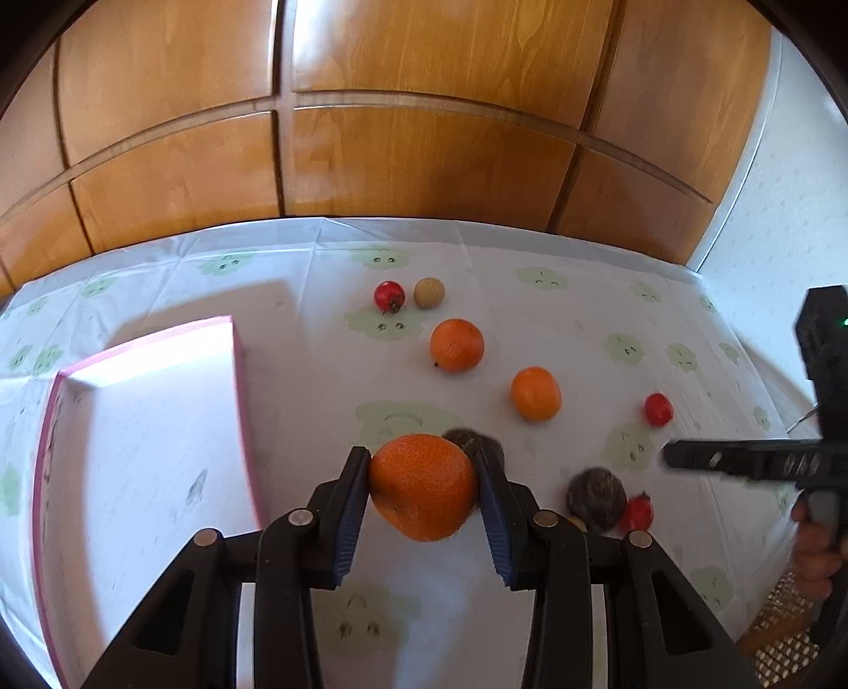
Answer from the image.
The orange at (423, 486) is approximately 1.6 in in width.
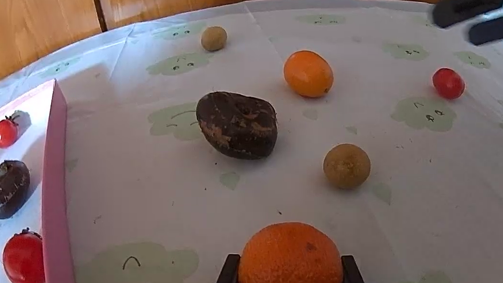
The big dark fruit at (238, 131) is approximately 1.8 in in width.
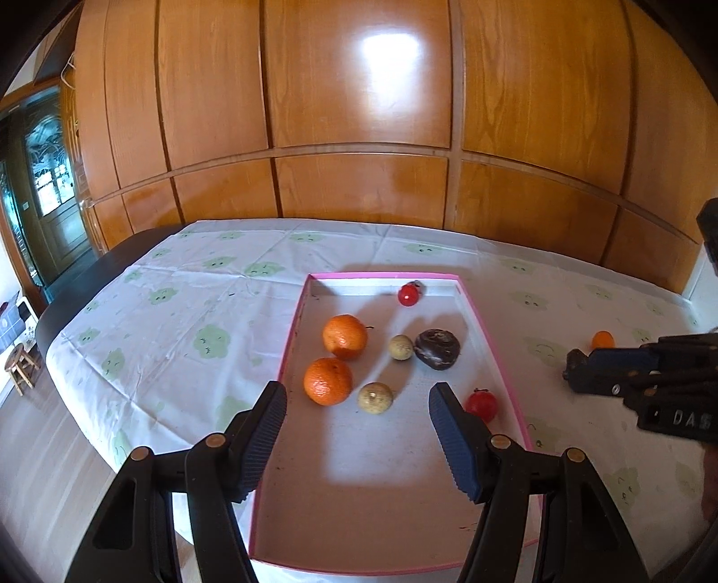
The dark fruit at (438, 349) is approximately 1.7 in in width.
